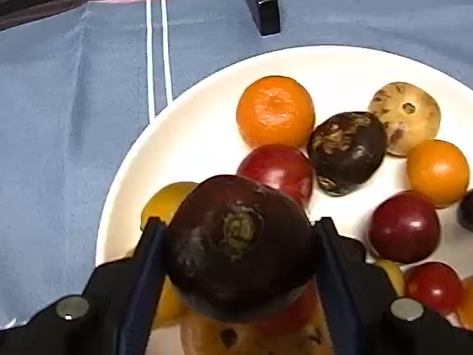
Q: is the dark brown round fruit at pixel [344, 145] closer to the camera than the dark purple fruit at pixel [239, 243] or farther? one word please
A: farther
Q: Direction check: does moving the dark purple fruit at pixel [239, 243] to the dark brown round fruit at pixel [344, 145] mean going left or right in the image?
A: right
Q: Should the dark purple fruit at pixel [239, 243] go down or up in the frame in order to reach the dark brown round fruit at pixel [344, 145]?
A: up
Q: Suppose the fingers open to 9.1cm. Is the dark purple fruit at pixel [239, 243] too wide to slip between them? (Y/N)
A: N
